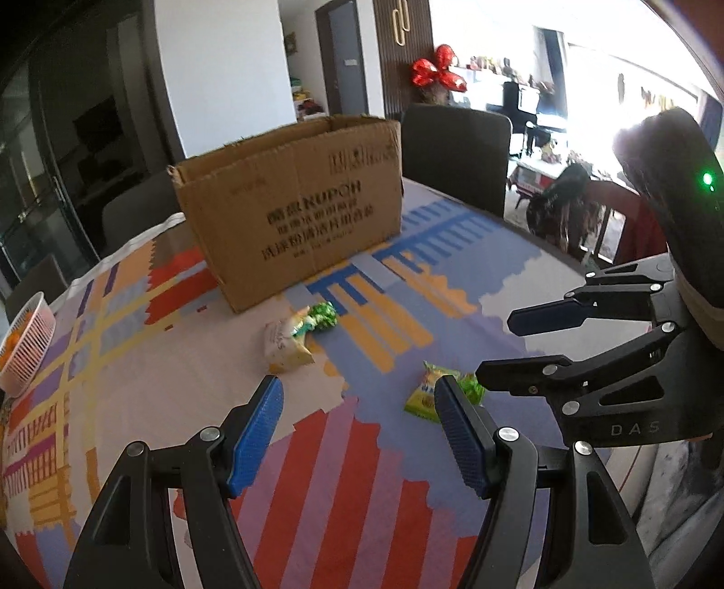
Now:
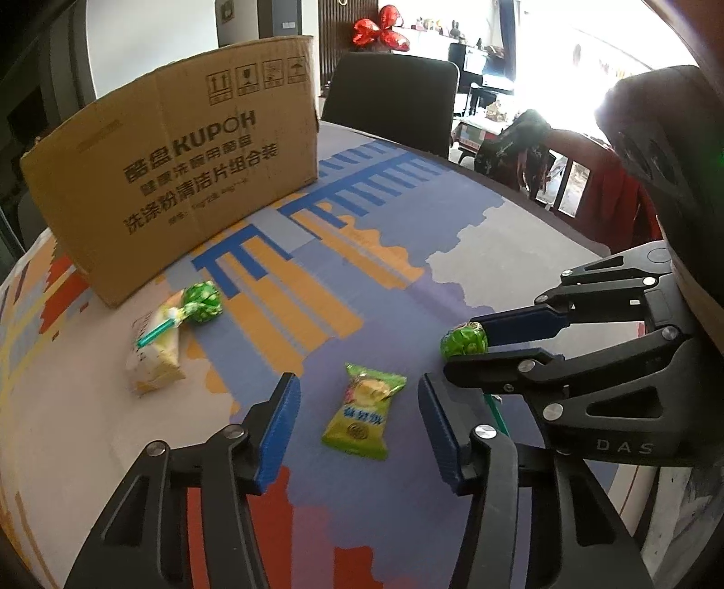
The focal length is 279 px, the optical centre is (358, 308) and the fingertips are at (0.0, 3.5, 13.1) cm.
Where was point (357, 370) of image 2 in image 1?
[430, 365]
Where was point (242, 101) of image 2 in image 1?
[352, 173]
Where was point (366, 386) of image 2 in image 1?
[436, 374]
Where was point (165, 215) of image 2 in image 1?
[291, 250]
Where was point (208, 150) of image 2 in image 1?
[327, 207]
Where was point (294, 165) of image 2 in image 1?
[385, 222]
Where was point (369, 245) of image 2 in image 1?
[440, 287]
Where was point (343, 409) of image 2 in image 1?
[421, 386]
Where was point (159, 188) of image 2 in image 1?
[290, 231]
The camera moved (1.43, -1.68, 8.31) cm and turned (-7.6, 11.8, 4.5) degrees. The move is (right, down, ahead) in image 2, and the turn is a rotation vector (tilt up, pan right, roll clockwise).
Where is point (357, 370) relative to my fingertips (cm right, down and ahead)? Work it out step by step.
Same point in image 1: (430, 365)
Lens distortion: small
With the camera's turn undone = (430, 365) rotated by (7.6, -11.8, -4.5) degrees = (373, 323)
Disparity in y = 323 − 370 = -47 px
Pixels from centre = 323 − 308 = 15 px
Depth = (focal length × move down − pixels from centre × move ahead) / disparity = (279 × (-1.68) − 15 × 8.31) / (-47) = (-468.72 − 124.65) / (-47) = -593.37 / (-47) = 12.6 cm
Right of the camera = (x − centre x) × depth / focal length = (357 − 358) × 12.6 / 279 = 0.0 cm
Down from the camera = (y − centre y) × depth / focal length = (370 − 308) × 12.6 / 279 = 2.8 cm
From the fingertips = (right, down, depth) − fingertips = (0.0, 2.8, 12.6) − (0.0, 3.5, 13.1) = (0.0, -0.7, -0.5) cm
Between the fingers? yes
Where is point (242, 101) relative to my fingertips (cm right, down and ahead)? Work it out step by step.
Same point in image 1: (352, 173)
Lens distortion: too large to triangulate
Depth by eye ≈ 14.2 cm
Right of the camera ≈ -8.1 cm
Down from the camera ≈ -14.4 cm
From the fingertips = (right, down, depth) − fingertips = (-8.1, -14.4, 14.2) − (0.0, 3.5, 13.1) = (-8.1, -17.9, 1.1) cm
Between the fingers? no
